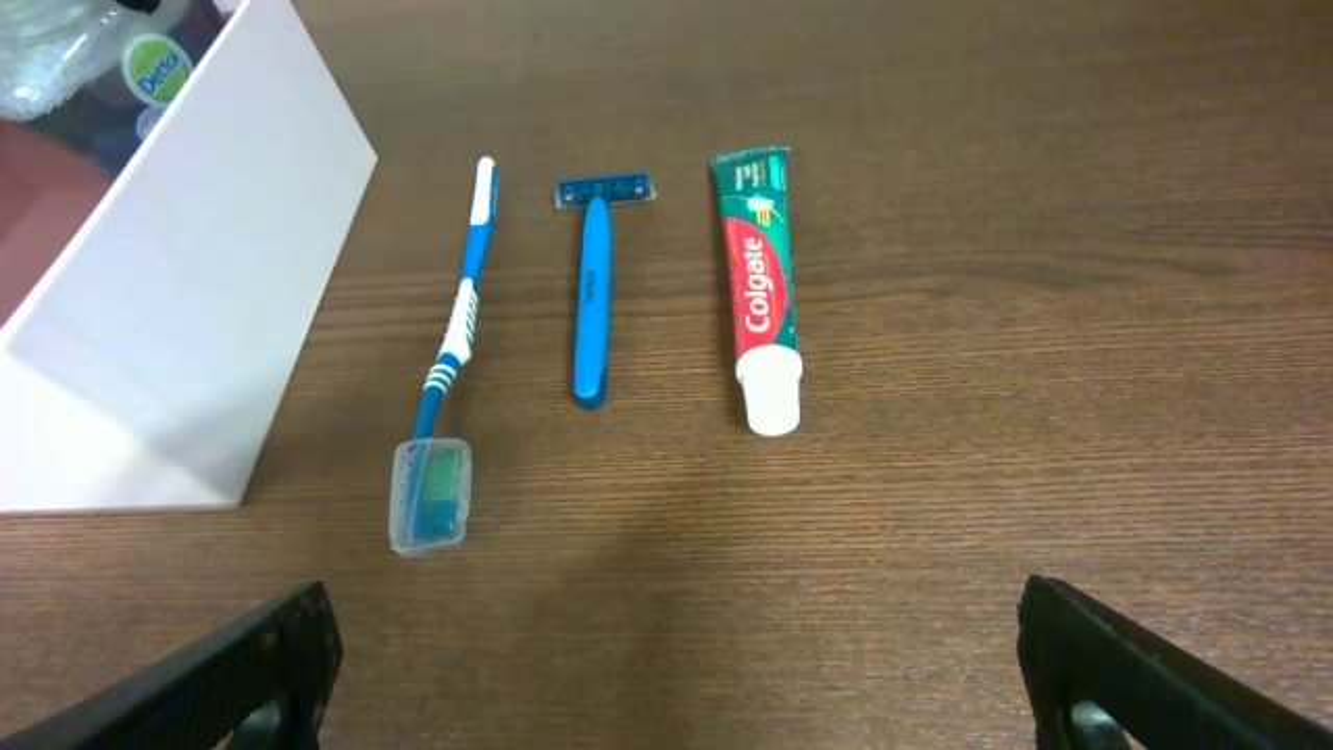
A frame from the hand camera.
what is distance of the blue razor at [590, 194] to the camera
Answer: Somewhere near 12 inches.
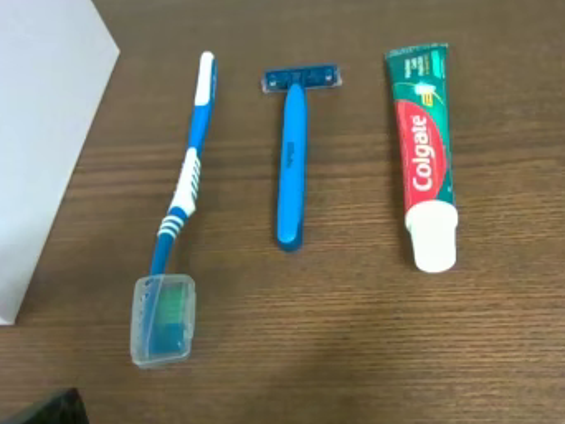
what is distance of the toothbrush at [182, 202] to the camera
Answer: Somewhere near 10 inches.
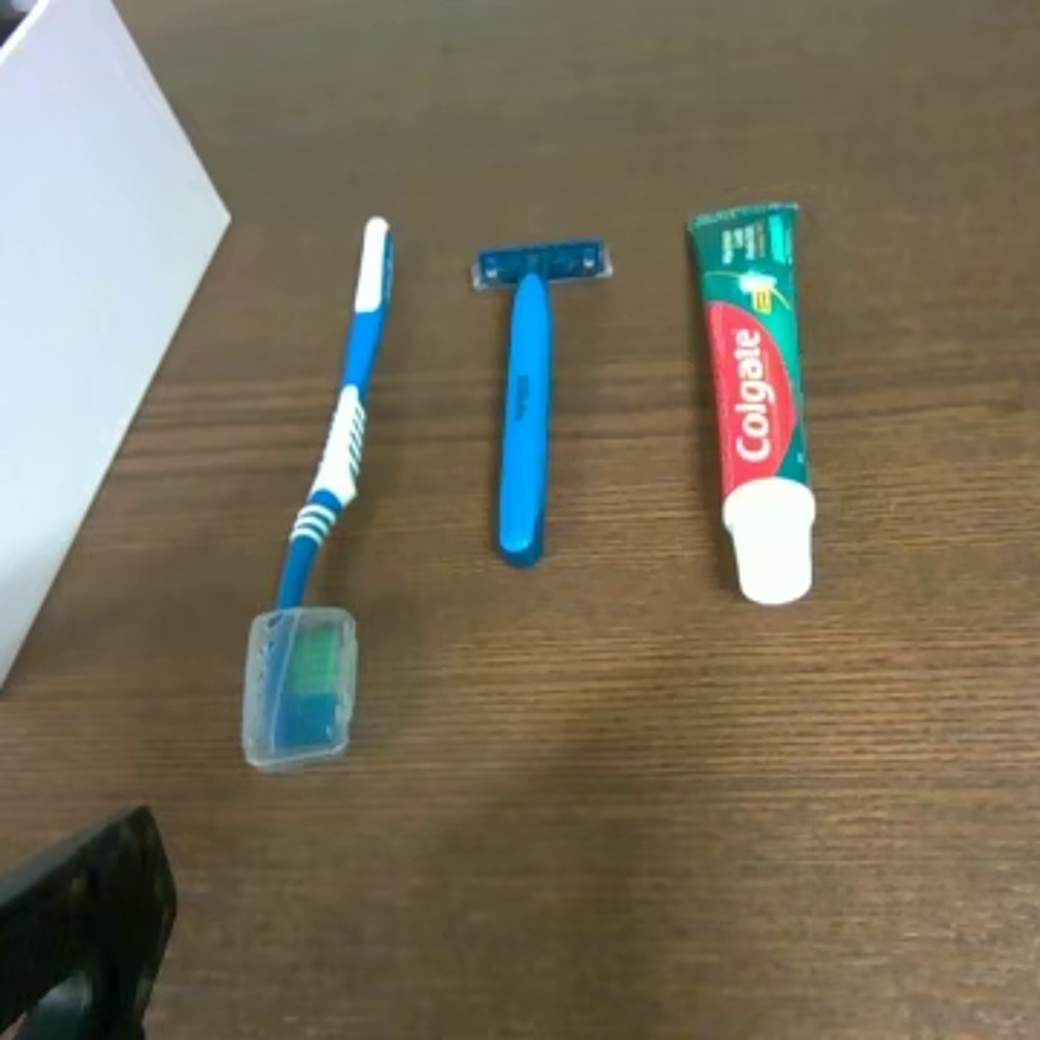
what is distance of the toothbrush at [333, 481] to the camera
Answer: Somewhere near 10 inches.
